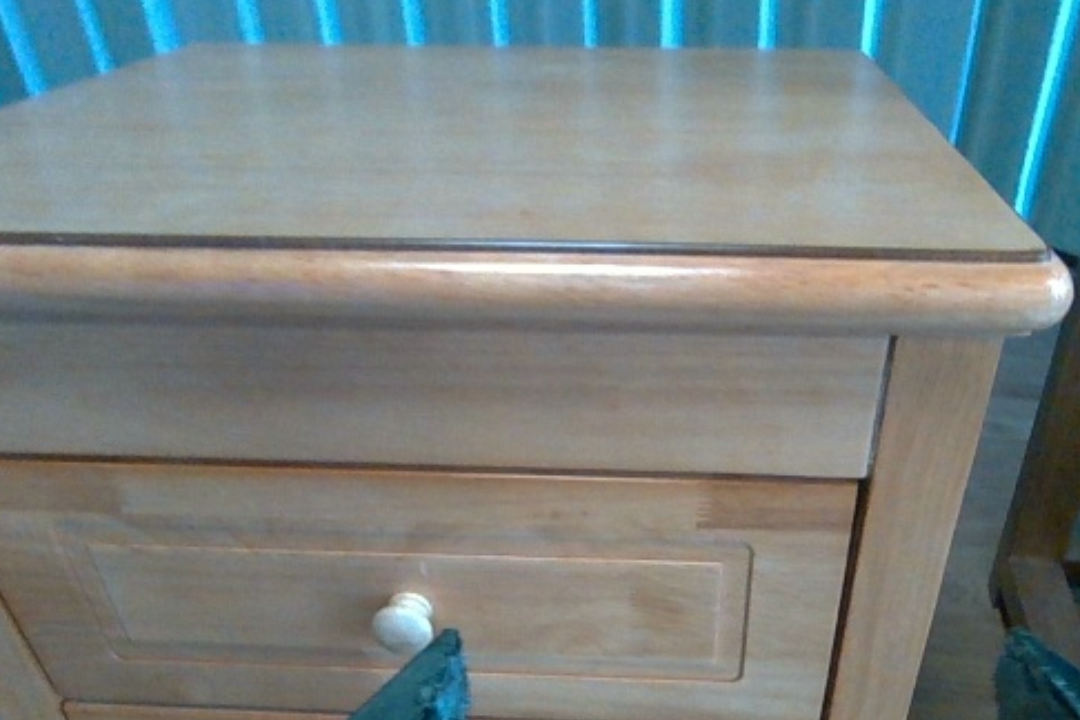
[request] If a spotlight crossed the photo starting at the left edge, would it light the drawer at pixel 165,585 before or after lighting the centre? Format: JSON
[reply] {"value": "before"}
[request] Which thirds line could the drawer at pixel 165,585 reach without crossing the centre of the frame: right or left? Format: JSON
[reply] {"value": "left"}
